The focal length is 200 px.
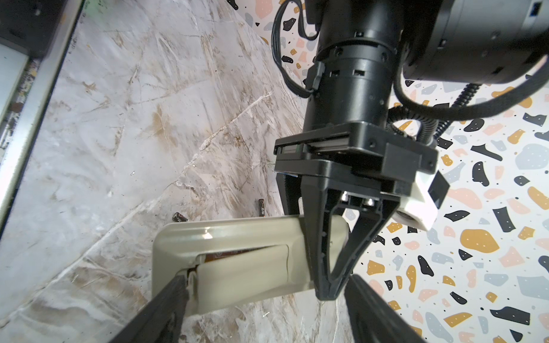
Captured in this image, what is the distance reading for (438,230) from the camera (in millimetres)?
573

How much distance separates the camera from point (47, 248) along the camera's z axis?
16.5 centimetres

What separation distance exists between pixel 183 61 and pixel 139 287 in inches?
12.23

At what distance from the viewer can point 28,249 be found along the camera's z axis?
0.515 feet

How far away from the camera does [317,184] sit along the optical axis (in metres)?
0.116

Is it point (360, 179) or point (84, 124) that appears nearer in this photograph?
point (360, 179)

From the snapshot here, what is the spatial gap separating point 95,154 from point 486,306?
2.656ft

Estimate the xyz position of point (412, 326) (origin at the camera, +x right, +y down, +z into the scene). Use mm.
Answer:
(373, 394, 563)

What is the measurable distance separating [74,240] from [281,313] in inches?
12.99

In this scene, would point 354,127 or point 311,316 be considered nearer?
point 354,127

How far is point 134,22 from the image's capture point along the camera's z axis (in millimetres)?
276

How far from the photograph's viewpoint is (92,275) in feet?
0.601

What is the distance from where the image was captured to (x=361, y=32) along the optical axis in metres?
0.122

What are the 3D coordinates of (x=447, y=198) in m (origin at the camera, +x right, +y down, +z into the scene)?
(0.479, 0.070, 0.576)

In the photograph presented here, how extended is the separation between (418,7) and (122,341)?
0.208 metres

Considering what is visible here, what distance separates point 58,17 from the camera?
0.203 metres

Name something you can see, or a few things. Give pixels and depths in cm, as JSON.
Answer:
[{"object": "battery cover", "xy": [243, 273], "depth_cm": 11.2}, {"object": "remote control", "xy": [233, 232], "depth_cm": 11.1}]

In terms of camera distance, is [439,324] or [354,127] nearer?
[354,127]
